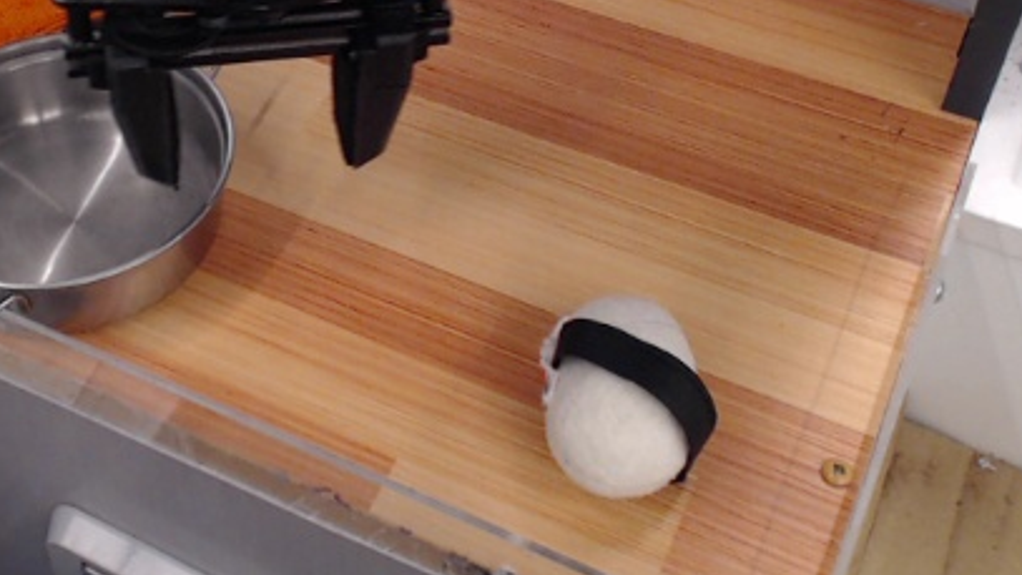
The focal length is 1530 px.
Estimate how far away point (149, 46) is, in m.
0.382
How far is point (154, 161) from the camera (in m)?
0.408
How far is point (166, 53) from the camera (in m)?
0.385
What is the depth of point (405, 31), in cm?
38.9
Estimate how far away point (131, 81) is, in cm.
38.4
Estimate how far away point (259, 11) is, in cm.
37.4
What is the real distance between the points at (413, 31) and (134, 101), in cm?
7.3
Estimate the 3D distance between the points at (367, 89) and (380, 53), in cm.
1.3
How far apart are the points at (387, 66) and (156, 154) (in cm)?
6.6
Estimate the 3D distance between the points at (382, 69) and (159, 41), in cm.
5.8
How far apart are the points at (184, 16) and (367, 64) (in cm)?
4.9
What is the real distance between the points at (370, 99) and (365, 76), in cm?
0.9
